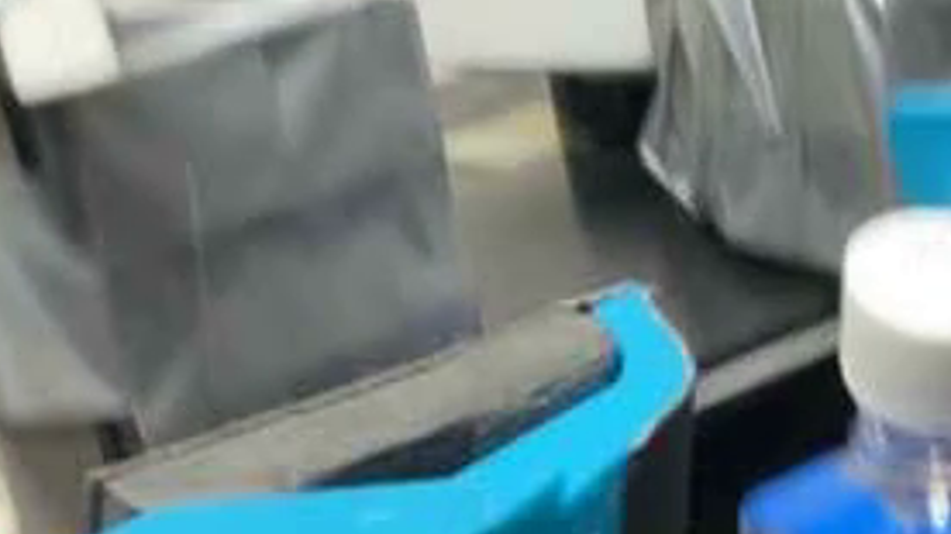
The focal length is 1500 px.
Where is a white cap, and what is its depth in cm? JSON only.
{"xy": [945, 318], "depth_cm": 28.6}
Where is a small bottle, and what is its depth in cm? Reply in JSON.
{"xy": [925, 459], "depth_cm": 30.6}
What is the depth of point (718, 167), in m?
0.47
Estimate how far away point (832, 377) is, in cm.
40.8
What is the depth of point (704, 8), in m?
0.46
